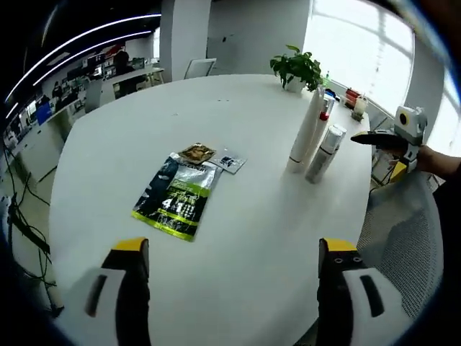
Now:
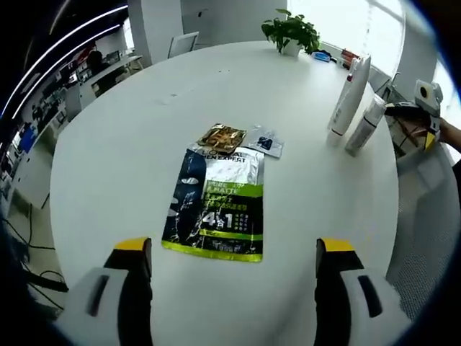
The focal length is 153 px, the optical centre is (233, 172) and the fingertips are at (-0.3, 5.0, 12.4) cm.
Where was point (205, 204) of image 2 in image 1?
[167, 193]
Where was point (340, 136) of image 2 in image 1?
[297, 163]
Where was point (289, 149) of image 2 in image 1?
[247, 169]
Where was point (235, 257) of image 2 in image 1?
[175, 233]
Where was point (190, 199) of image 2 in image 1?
[159, 188]
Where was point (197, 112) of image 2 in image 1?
[187, 132]
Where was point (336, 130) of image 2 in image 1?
[293, 157]
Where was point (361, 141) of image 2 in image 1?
[317, 168]
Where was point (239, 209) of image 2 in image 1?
[189, 201]
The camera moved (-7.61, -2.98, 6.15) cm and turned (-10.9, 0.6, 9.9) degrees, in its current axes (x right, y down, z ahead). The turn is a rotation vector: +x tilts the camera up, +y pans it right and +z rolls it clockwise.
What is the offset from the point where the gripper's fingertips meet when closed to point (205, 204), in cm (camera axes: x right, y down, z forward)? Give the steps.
Same point in image 1: (167, 193)
Lens distortion: too large to triangulate
Depth by eye ≈ 18.2 cm
Right of the camera ≈ -3.5 cm
Down from the camera ≈ 4.0 cm
From the fingertips = (right, down, depth) − fingertips = (-3.5, 4.0, 18.2) − (-0.3, 5.0, 12.4) = (-3.2, -1.0, 5.8) cm
Would closing now pinch that exact spot? no
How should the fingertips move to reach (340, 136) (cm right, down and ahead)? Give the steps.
Same point in image 1: (297, 163)
Lens distortion: too large to triangulate
Depth by eye ≈ 21.7 cm
Right of the camera ≈ 19.0 cm
Down from the camera ≈ -6.4 cm
From the fingertips = (right, down, depth) − fingertips = (19.0, -6.4, 21.7) − (-0.3, 5.0, 12.4) = (19.3, -11.4, 9.3) cm
Would closing now pinch that exact spot? no
